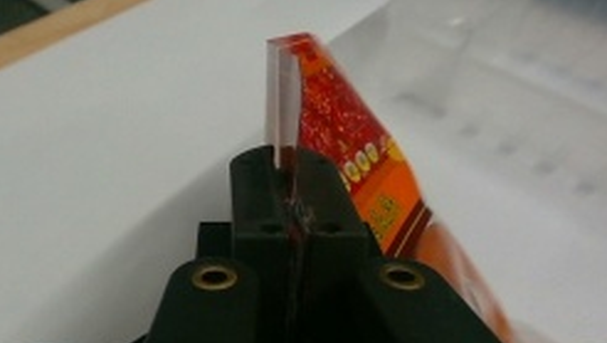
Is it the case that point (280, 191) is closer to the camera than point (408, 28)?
Yes
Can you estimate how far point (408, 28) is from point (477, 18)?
Roughly 12.7 centimetres
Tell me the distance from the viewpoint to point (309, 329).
Roughly 8.2 centimetres
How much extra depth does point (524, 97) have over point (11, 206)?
Roughly 7.2 centimetres
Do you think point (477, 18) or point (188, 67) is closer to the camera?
Point (188, 67)
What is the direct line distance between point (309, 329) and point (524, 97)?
Roughly 29.9 centimetres
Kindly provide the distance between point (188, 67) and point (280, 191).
Roughly 31.0 centimetres
